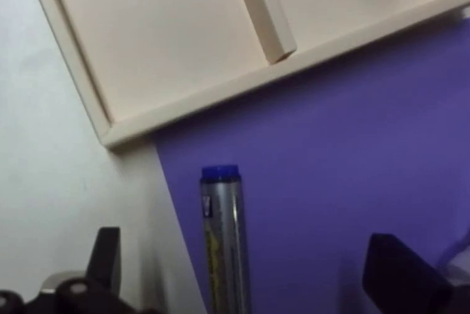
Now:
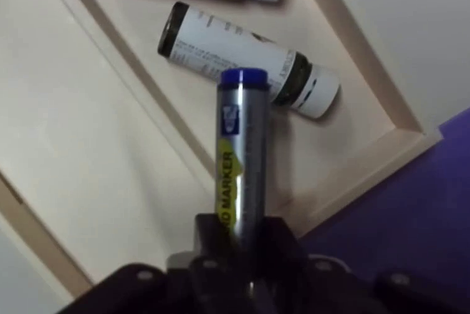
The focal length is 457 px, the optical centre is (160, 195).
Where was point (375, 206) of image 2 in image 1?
[405, 76]
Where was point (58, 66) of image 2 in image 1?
out of view
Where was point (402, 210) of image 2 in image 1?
[431, 87]
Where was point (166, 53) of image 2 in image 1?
out of view
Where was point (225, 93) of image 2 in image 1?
moved
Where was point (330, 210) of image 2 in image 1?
[375, 31]
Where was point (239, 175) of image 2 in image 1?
moved
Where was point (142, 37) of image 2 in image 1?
out of view
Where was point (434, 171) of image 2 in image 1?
[468, 56]
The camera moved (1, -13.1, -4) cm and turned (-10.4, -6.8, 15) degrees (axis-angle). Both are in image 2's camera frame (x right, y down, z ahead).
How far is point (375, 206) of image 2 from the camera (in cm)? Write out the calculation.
Match in image 1: (405, 76)
Lens distortion: small
Without the rotation = (405, 76) rotated by (10.4, 6.8, -15) degrees = (446, -110)
Parallax in y = -110 - 206 = -316 px
Pixels from centre = -110 - 195 = -305 px
Depth = (focal length * move down - pixels from centre * move ahead) / parallax = (457 * (-13.1) - (-305) * (-4)) / (-316) = (-5986.7 - 1220) / (-316) = -7206.7 / (-316) = 22.8 cm
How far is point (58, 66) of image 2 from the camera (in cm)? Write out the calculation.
Match in image 1: out of view, so can't triangulate
Estimated depth ~ 21.6 cm
